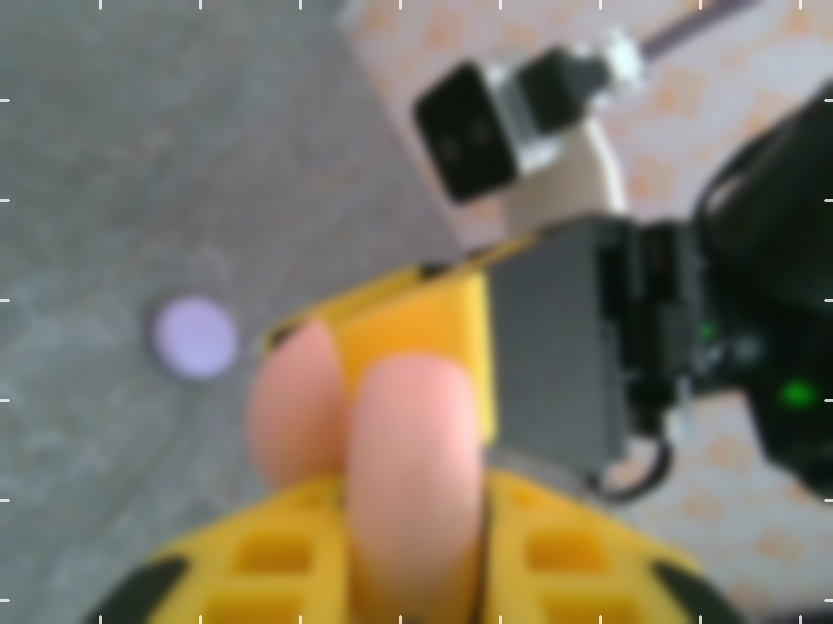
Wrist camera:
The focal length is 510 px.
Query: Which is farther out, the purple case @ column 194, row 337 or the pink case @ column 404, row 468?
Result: The purple case is farther.
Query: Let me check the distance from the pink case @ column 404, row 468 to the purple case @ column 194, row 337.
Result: Around 10.1 in, point to point.
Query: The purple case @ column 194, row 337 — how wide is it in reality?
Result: Around 1.9 in, I'd say.
